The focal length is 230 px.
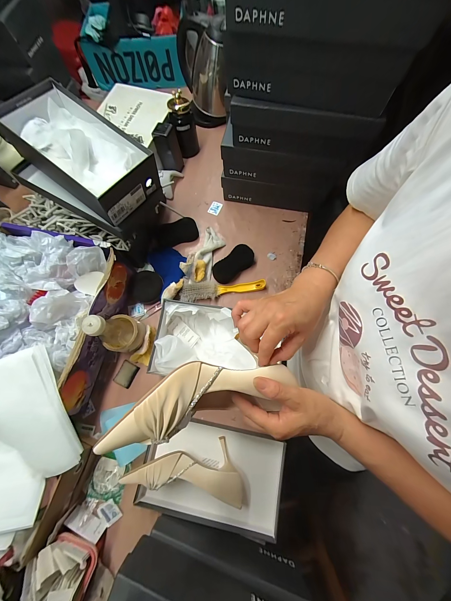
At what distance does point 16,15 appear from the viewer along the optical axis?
615 millimetres

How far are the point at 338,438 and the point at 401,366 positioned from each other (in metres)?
0.13

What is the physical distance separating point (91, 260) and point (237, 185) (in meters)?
0.44

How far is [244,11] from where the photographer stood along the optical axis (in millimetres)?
346

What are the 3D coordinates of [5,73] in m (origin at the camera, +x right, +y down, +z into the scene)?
(-0.645, -0.665, 0.681)

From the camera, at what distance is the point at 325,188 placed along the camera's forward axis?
24.60 inches

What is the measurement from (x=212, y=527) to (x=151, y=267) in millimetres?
623

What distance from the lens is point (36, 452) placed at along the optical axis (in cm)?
42.1

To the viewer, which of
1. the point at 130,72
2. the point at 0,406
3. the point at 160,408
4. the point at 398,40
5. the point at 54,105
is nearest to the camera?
the point at 160,408

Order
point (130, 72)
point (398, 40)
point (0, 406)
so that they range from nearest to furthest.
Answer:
point (398, 40) → point (0, 406) → point (130, 72)

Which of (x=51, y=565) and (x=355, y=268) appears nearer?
(x=355, y=268)

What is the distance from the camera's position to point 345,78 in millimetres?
367

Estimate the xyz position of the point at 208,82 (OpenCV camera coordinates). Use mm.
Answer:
(-53, -688, 732)

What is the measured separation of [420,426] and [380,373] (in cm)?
4.9

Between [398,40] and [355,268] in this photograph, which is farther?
[398,40]

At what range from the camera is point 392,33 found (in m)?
0.32

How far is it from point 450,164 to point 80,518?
0.81 meters

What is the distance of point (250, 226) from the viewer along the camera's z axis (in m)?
0.69

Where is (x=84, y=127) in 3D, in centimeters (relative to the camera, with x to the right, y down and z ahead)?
(-32.1, -39.1, 52.5)

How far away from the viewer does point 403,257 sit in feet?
0.68

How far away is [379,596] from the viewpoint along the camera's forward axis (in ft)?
2.91

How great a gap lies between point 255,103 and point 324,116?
5.34 inches

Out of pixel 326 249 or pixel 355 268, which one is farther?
pixel 326 249
